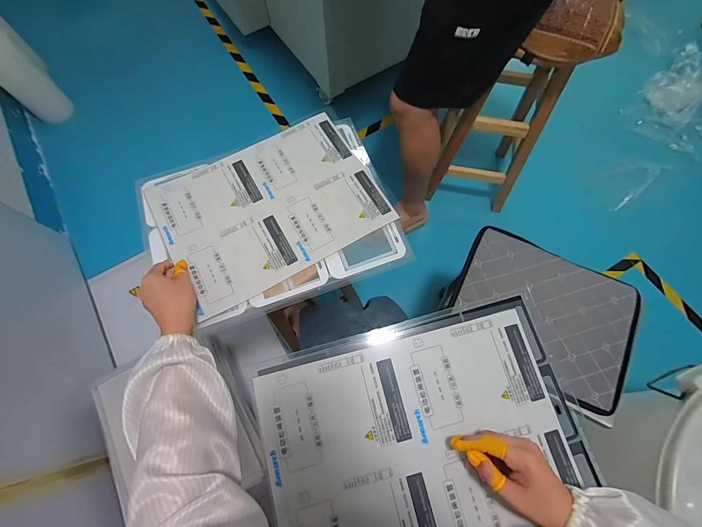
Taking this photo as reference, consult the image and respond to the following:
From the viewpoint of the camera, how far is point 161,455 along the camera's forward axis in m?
0.331

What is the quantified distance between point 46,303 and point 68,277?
173mm

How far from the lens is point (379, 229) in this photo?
0.559 metres

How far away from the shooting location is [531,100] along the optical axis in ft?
3.384

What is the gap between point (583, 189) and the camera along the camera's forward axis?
4.973 feet

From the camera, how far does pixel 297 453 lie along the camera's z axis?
39.8 centimetres

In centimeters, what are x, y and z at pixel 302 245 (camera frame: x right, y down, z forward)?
(-8.3, -3.0, 55.0)

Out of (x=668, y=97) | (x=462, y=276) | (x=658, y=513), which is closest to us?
(x=658, y=513)

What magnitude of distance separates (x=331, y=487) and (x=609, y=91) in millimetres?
1957

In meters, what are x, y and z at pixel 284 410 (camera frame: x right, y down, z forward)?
(-0.085, 0.187, 0.410)

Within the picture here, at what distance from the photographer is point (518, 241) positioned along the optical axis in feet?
2.309

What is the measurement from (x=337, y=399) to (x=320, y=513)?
127mm

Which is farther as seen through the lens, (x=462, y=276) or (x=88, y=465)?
(x=88, y=465)

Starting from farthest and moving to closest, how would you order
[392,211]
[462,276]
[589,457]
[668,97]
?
1. [668,97]
2. [462,276]
3. [392,211]
4. [589,457]

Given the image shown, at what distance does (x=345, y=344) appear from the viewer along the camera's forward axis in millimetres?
436

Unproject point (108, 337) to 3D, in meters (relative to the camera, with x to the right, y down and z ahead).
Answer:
(-0.902, 0.275, 1.201)

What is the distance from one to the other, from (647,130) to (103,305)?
241.8cm

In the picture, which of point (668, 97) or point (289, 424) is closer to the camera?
point (289, 424)

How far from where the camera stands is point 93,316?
120.6cm

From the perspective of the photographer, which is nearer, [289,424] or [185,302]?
[289,424]

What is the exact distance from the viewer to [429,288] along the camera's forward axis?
113.4 centimetres

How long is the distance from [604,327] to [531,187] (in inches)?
48.90

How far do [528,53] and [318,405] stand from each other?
0.827m
